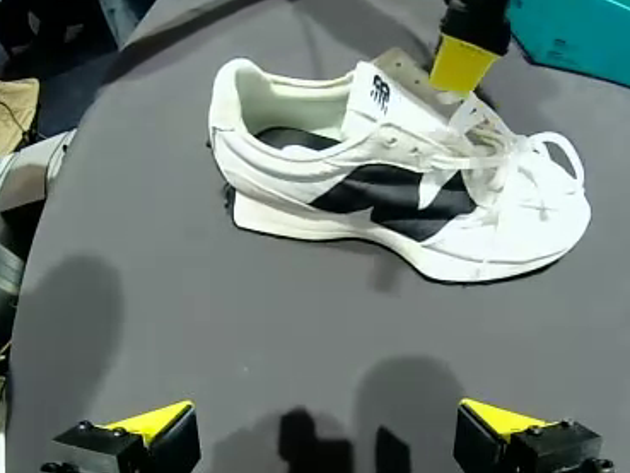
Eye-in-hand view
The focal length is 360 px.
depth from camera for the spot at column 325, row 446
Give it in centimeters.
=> 20.5 centimeters
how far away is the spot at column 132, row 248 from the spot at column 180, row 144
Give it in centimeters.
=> 12.2 centimeters
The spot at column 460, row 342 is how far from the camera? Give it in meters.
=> 0.232 meters
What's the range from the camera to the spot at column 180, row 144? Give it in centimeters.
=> 35.0 centimeters
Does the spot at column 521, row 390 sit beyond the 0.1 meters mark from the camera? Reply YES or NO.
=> YES
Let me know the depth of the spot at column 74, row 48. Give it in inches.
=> 77.9 inches
